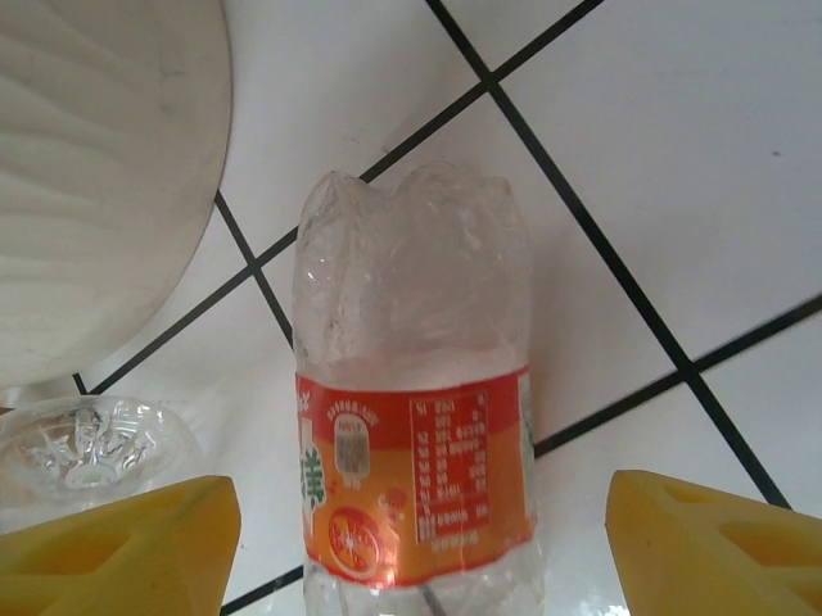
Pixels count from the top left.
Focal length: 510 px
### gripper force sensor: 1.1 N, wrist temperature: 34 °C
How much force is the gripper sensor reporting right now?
1.1 N

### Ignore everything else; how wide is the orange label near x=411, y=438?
51 mm.

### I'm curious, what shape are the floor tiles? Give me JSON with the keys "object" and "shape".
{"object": "floor tiles", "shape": "square"}

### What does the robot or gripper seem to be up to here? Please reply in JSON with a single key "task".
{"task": "reaching for a plastic bottle to pick it up"}

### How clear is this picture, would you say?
It's a bit soft and grainy, so the small print on the label is hard to read.

